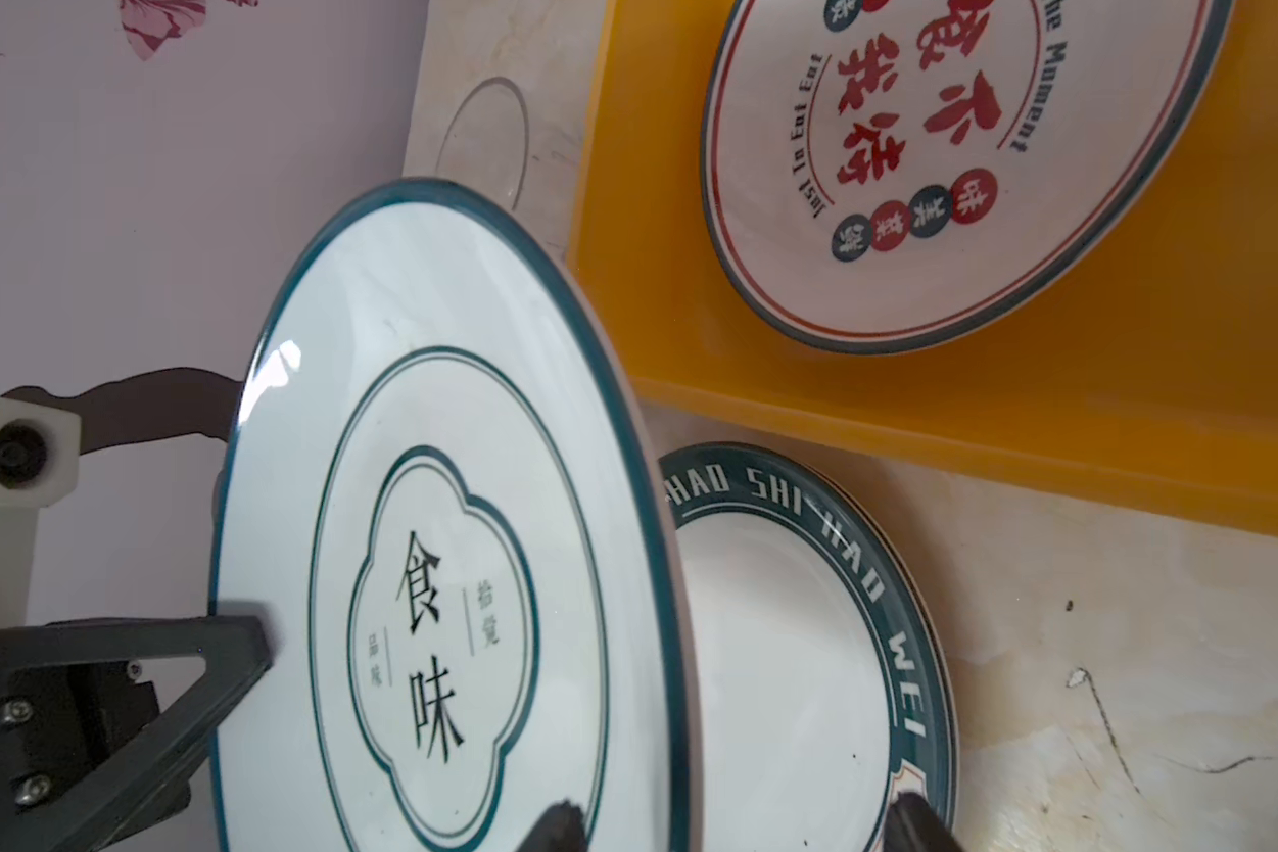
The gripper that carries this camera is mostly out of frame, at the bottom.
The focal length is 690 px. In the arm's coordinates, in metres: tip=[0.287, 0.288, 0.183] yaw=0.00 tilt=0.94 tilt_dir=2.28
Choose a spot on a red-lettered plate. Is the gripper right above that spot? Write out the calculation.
Red-lettered plate: pixel (946, 103)
Where the gripper would land: (1077, 690)
Error right in the image ≈ -0.019 m
Error up in the image ≈ 0.190 m
Image right, in the arm's axes = (cos(yaw), sin(yaw)) = (cos(0.00), sin(0.00)) = (1.000, 0.000)
Image up, in the arm's axes = (-sin(yaw), cos(yaw)) = (0.000, 1.000)
Move = error right × image right + error up × image up = -0.019 × (1.000, 0.000) + 0.190 × (0.000, 1.000) = (-0.019, 0.190) m
New position = tip + move = (0.287, 0.288) + (-0.019, 0.190) = (0.268, 0.478) m
Length of the move = √((-0.019)² + 0.190²) = 0.191 m
Lined up (within 0.02 m)? 0.191 ≥ 0.02, so no
